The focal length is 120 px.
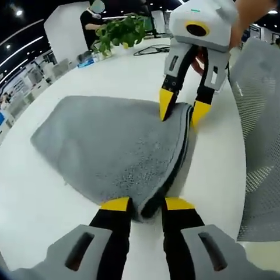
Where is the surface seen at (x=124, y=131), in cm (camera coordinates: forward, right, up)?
(18.3, -2.3, 1.3)

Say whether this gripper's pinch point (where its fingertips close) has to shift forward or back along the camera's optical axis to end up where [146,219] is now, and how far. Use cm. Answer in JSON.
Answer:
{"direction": "back", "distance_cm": 1.8}

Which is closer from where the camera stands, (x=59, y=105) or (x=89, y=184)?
(x=89, y=184)

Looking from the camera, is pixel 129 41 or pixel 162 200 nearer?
pixel 162 200

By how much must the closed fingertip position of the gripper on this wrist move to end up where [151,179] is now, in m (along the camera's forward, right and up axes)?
(0.007, 0.002, 0.011)

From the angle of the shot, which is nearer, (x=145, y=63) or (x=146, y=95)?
(x=146, y=95)

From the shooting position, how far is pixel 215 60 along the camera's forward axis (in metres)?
0.125

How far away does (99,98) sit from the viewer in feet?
0.844

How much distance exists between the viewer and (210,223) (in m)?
0.089

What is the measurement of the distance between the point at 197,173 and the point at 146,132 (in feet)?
0.287

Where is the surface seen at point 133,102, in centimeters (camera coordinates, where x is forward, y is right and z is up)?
(22.4, -1.2, 6.9)

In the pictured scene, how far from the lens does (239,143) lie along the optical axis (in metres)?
0.135

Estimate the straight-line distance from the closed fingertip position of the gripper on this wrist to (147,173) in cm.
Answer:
2.1

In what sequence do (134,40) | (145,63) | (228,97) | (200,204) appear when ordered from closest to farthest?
(200,204) → (228,97) → (145,63) → (134,40)

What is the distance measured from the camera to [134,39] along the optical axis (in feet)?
1.815

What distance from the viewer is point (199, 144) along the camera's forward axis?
0.499 ft

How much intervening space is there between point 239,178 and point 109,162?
16.5cm

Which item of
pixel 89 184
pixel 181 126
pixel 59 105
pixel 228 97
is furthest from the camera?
pixel 59 105

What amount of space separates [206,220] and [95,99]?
292mm

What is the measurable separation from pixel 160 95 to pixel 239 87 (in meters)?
0.227

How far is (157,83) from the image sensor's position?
0.950 ft

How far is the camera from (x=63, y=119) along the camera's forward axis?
0.806 feet

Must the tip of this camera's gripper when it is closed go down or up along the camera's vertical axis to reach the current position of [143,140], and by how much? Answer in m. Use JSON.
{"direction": "up", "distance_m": 0.053}

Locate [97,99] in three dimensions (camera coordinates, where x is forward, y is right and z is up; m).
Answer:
(0.257, -0.096, 0.092)

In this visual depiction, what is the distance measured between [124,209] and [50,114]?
439 millimetres

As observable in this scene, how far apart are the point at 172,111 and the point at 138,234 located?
0.178m

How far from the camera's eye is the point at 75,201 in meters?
0.137
